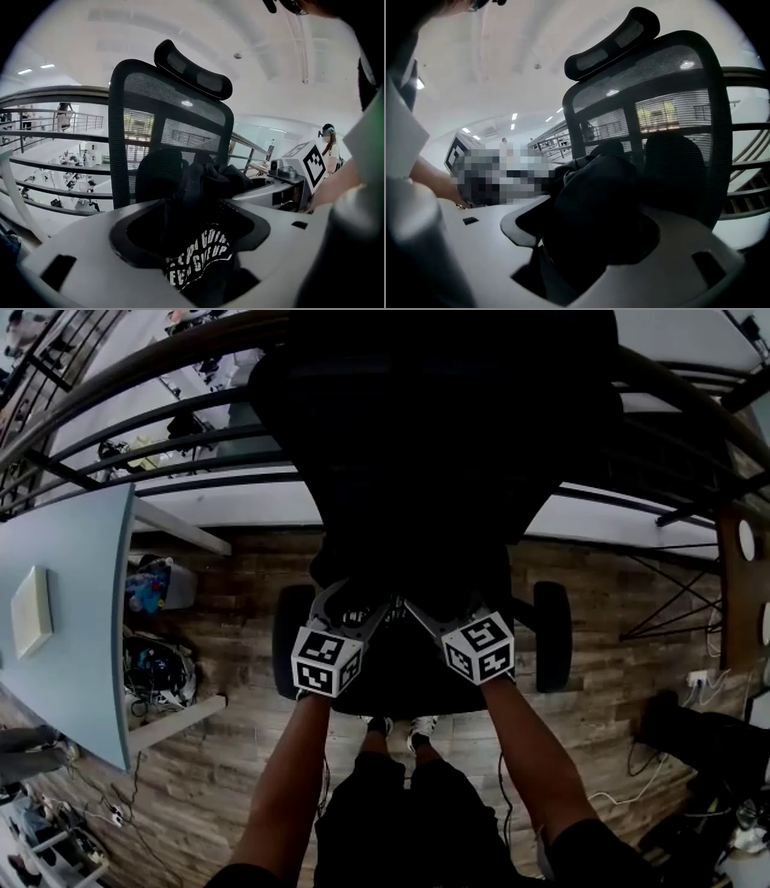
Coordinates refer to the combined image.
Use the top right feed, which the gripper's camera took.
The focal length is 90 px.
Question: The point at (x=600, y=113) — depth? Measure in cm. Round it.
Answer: About 28 cm

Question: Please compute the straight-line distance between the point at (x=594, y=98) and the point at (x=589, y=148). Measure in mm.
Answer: About 178 mm

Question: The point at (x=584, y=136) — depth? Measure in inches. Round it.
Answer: About 13 in

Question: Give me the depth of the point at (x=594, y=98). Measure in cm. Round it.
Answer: About 28 cm

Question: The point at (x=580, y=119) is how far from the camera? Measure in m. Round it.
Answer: About 0.33 m

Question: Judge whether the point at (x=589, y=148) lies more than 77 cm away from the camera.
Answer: No

